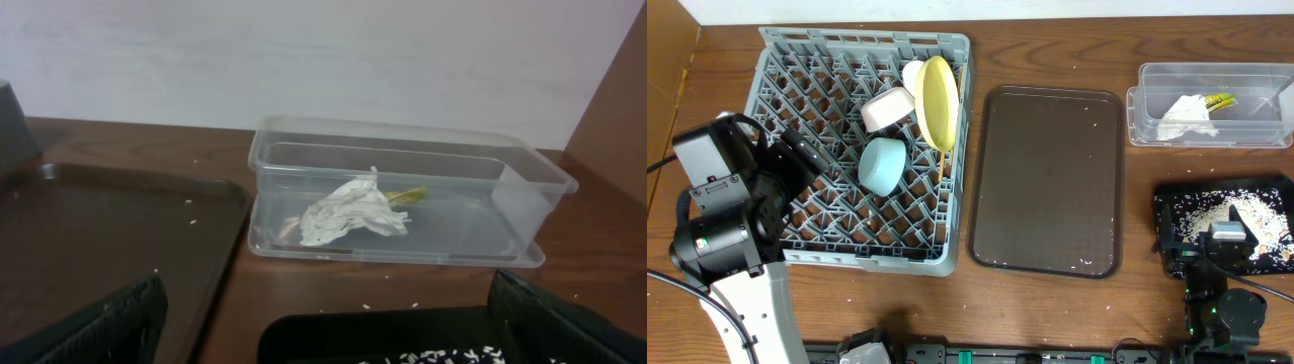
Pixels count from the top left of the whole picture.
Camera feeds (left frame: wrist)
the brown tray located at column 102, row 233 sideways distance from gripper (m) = 0.23 left
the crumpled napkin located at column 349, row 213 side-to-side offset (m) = 0.03 right
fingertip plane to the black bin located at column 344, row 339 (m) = 0.10
